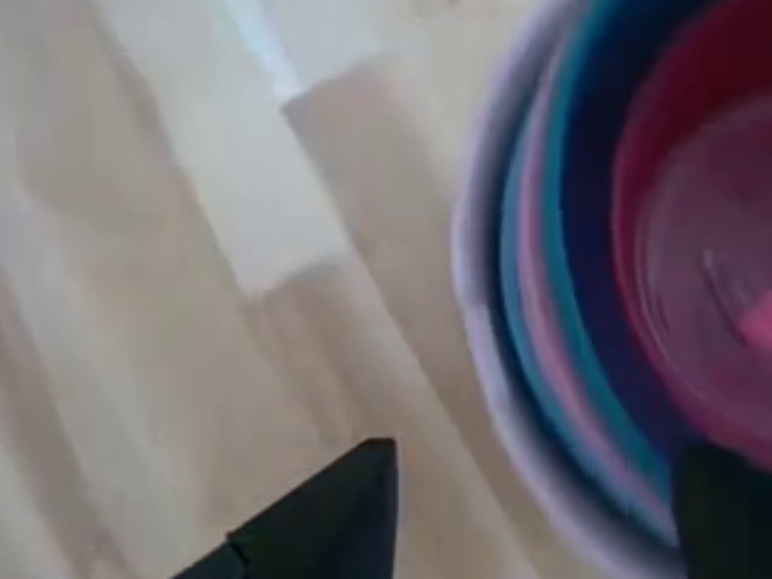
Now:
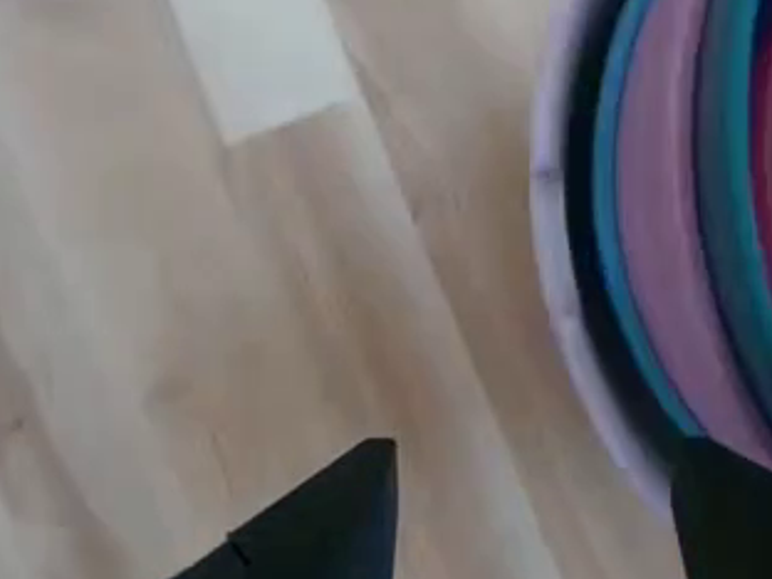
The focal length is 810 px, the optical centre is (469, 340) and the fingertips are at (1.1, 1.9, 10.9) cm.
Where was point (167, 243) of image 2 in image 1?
[212, 397]
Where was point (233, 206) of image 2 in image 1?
[260, 354]
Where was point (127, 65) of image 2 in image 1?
[166, 249]
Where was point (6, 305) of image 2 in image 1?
[86, 461]
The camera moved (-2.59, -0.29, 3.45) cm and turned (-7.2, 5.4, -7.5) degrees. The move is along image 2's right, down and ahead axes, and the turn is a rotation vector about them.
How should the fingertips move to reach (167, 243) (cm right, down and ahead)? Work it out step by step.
In image 1: (212, 397)
Lens distortion: small
Corrected for the turn = (212, 397) rotated by (7.2, -5.4, 7.5) degrees = (126, 255)
Disparity in x = 126 − 167 = -41 px
Pixels from centre = 126 − 469 = -343 px
Depth = (focal length × move right − pixels from centre × move ahead) ÷ disparity = (810 × (-2.59) − (-343) × 3.45) ÷ (-41) = (-2097.9 − (-1183.35)) ÷ (-41) = -914.55 ÷ (-41) = 22.3 cm
Right of the camera = (x − centre x) × depth ÷ focal length = (167 − 469) × 22.3 ÷ 810 = -8.3 cm
Down from the camera = (y − centre y) × depth ÷ focal length = (243 − 340) × 22.3 ÷ 810 = -2.7 cm
From the fingertips = (right, down, depth) − fingertips = (-8.3, -2.7, 22.3) − (1.1, 1.9, 10.9) = (-9.4, -4.6, 11.4) cm
Between the fingers? no
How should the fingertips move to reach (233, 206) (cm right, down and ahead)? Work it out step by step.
In image 1: (260, 354)
Lens distortion: small
Corrected for the turn = (260, 354) rotated by (7.2, -5.4, 7.5) degrees = (181, 217)
Disparity in x = 181 − 233 = -52 px
Pixels from centre = 181 − 469 = -288 px
Depth = (focal length × move right − pixels from centre × move ahead) ÷ disparity = (810 × (-2.59) − (-288) × 3.45) ÷ (-52) = (-2097.9 − (-993.6)) ÷ (-52) = -1104.3 ÷ (-52) = 21.2 cm
Right of the camera = (x − centre x) × depth ÷ focal length = (233 − 469) × 21.2 ÷ 810 = -6.2 cm
Down from the camera = (y − centre y) × depth ÷ focal length = (206 − 340) × 21.2 ÷ 810 = -3.5 cm
From the fingertips = (right, down, depth) − fingertips = (-6.2, -3.5, 21.2) − (1.1, 1.9, 10.9) = (-7.3, -5.4, 10.3) cm
Between the fingers? no
